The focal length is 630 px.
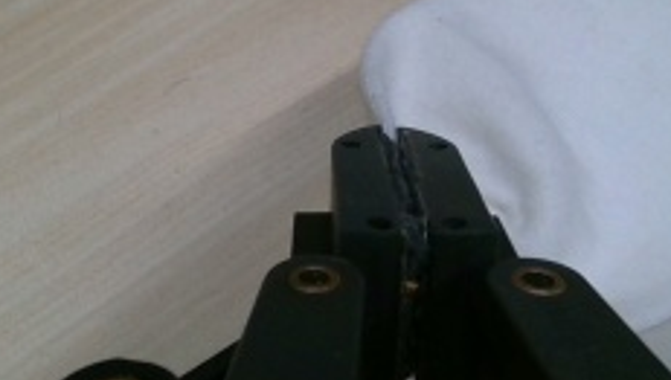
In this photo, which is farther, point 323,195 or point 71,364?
point 323,195

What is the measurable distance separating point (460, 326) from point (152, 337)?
9.0 cm

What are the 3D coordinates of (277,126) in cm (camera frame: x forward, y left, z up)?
(17.5, 1.6, 1.8)

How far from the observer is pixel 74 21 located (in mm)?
180

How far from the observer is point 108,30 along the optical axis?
0.180 metres

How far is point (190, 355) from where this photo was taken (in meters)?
0.146

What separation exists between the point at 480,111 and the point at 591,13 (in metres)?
0.059

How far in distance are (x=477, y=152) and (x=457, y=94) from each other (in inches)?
0.47

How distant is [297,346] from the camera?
63mm

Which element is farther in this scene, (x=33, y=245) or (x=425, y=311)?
(x=33, y=245)

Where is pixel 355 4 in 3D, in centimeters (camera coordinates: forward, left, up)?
(19.7, -0.7, 5.9)

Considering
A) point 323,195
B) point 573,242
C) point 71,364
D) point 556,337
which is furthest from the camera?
point 323,195

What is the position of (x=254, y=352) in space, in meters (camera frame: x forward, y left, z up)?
(0.062, 0.008, -0.016)

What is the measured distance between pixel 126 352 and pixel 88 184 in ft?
0.144

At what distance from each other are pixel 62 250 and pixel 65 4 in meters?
0.077

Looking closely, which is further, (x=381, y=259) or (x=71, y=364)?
(x=71, y=364)

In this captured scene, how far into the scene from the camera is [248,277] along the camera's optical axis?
0.156 m

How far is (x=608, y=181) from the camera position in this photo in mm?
129

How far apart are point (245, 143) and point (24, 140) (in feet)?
0.186

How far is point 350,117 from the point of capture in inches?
7.07

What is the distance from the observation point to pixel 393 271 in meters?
0.079

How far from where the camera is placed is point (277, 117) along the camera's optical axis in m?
0.176

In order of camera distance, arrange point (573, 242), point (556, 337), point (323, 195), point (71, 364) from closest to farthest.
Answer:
1. point (556, 337)
2. point (573, 242)
3. point (71, 364)
4. point (323, 195)
